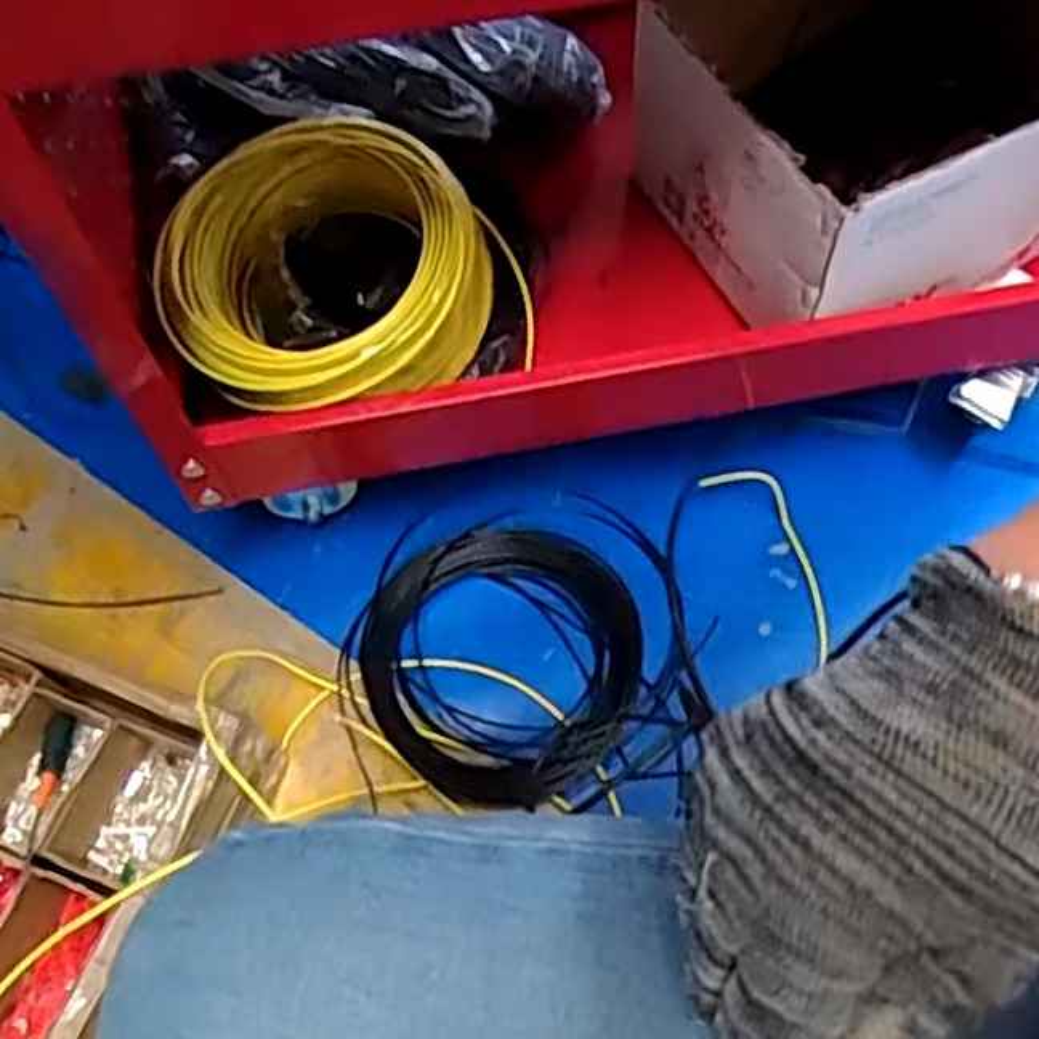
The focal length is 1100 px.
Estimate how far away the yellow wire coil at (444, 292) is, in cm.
70.9
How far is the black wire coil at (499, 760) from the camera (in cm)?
80.0
